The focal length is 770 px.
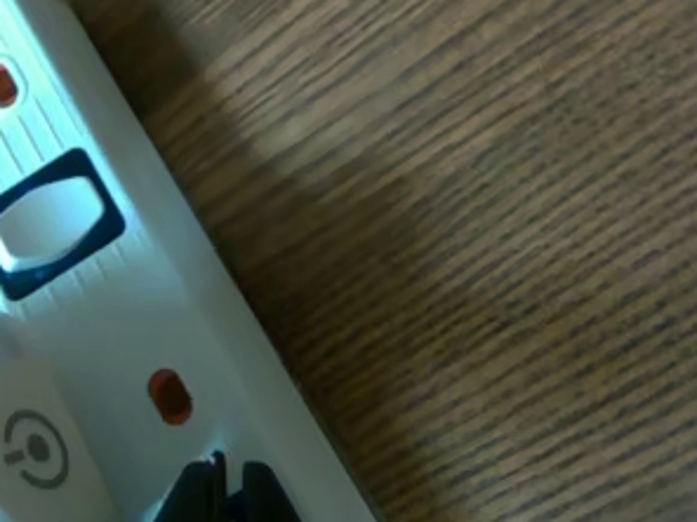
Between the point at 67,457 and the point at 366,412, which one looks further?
the point at 366,412

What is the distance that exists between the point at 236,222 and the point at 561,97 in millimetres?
51

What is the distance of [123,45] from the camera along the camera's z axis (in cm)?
12.6

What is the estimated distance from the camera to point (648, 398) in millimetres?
106

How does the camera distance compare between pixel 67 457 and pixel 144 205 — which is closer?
pixel 67 457

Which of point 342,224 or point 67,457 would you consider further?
point 342,224

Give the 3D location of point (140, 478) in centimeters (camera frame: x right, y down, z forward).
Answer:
(-2.8, 2.9, 10.1)

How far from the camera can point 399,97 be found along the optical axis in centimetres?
11.3

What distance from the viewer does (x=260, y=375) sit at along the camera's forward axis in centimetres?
10.9

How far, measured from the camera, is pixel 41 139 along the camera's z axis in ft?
0.361

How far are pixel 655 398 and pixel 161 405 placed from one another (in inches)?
2.54

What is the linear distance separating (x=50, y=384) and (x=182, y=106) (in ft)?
0.176

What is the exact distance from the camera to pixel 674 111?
10.3 centimetres

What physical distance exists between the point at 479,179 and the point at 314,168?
0.024m

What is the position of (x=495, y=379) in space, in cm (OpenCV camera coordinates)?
(2.0, 1.6, 11.2)

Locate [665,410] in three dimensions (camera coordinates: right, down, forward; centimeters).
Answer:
(4.0, 1.9, 10.6)

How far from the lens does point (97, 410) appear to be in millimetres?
102

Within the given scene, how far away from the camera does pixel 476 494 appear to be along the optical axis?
113 millimetres

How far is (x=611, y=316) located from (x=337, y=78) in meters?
0.050

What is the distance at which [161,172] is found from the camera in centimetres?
12.0

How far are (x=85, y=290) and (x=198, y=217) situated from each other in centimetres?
2.5
